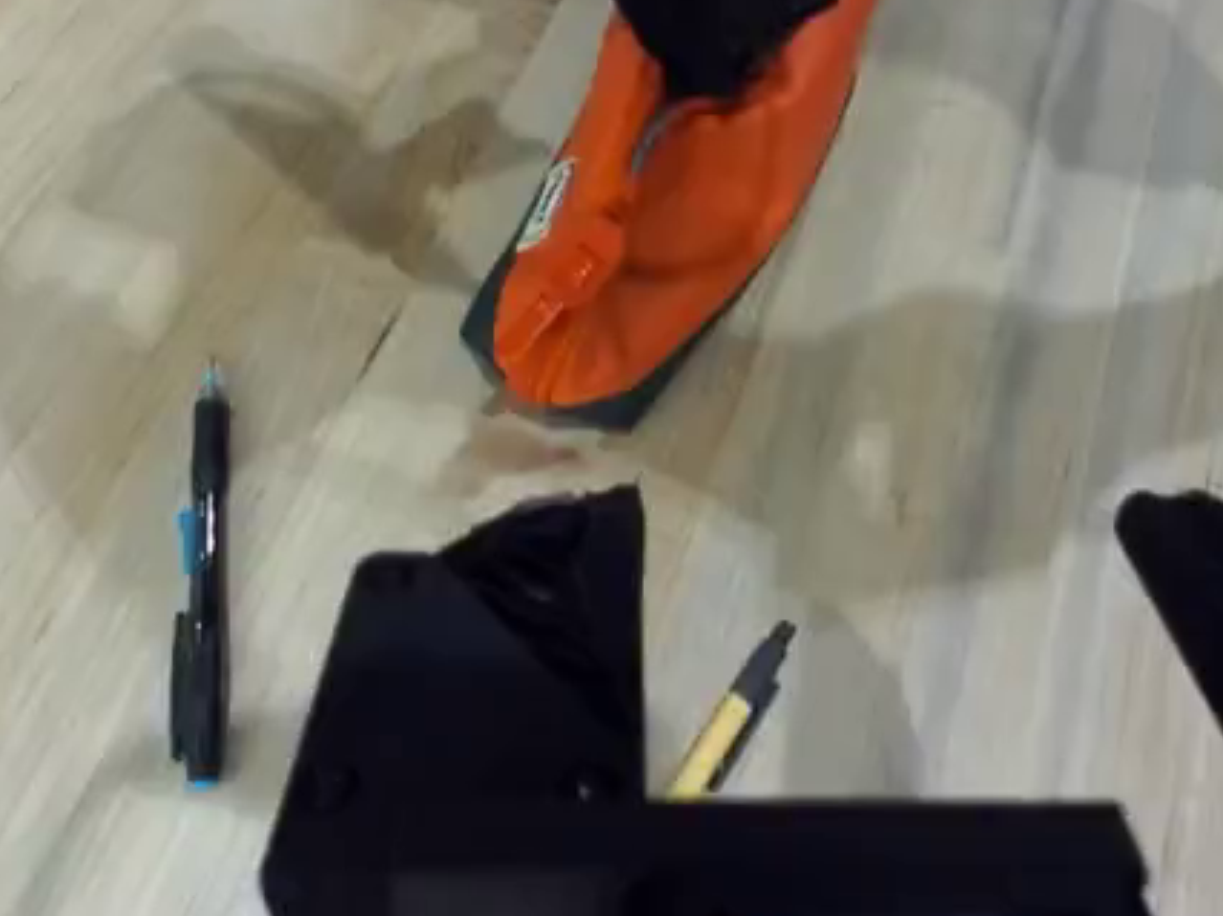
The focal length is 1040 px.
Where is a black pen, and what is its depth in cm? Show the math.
Pixel: (199, 659)
Endpoints: (199, 394), (199, 788)
Span in pixels = 788 − 394 = 394 px
Actual span ≈ 13.1 cm
Depth = focal length × actual span ÷ span in pixels = 1040 × 13.1 ÷ 394 = 34.6 cm
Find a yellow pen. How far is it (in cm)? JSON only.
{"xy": [742, 710], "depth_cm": 36.2}
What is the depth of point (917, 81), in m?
0.491
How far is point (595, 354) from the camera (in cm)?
35.3
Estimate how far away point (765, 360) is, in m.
0.423
